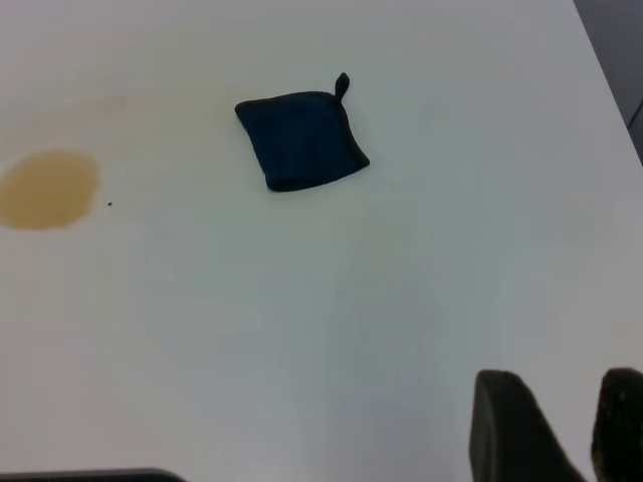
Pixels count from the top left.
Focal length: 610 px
- Along the viewing direction, how far away is the rag at (300, 141) in inches?
- about 24.1 inches
- I need to know which is nearer the camera, pixel (57, 64) or pixel (546, 309).
- pixel (546, 309)
- Find the distance between the stain at (49, 187) and the camera. Measure in inches.
- about 23.3 inches
- Is it the case that pixel (399, 77) is closer to the camera than pixel (133, 366)? (Y/N)
- N
- Hey, which is nearer the camera, pixel (319, 376) or pixel (24, 174)?
- pixel (319, 376)
